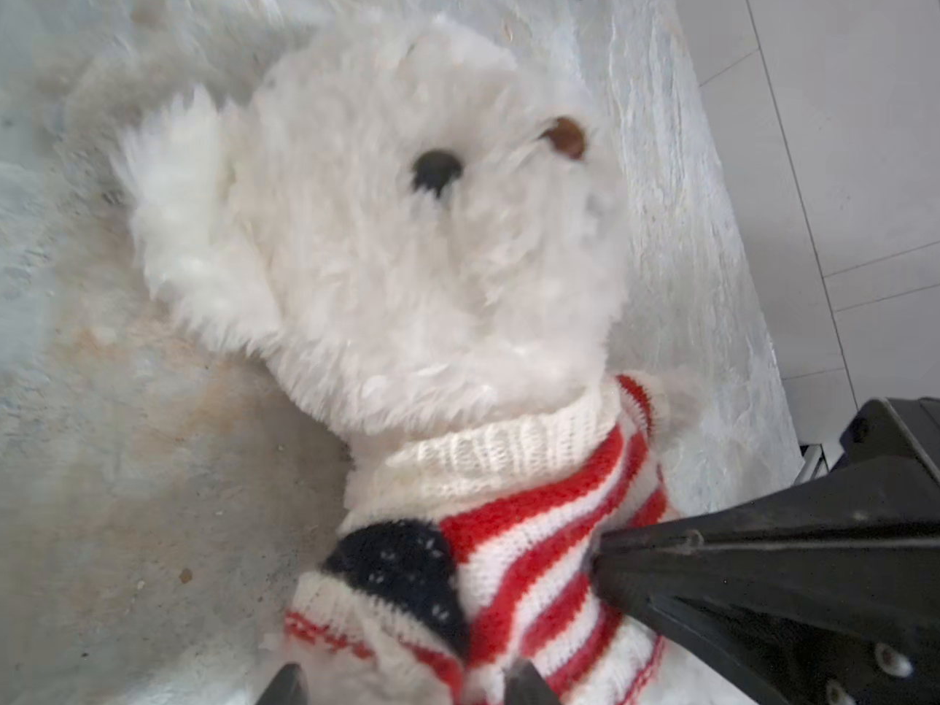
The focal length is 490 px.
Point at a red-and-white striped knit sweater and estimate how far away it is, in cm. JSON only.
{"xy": [455, 565], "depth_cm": 10.8}
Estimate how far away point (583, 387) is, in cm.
12.9
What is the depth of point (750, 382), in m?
0.472
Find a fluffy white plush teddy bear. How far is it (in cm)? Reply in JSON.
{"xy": [378, 225], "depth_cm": 11.5}
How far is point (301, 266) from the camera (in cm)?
12.1
